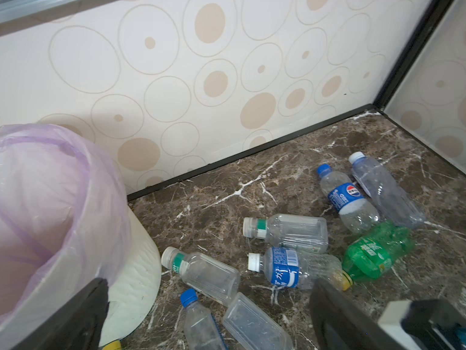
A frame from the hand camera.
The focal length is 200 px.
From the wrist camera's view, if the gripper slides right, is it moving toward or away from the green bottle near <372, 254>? toward
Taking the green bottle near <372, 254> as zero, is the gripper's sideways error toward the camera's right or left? left
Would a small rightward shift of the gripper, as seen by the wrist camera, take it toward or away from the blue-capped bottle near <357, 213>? toward
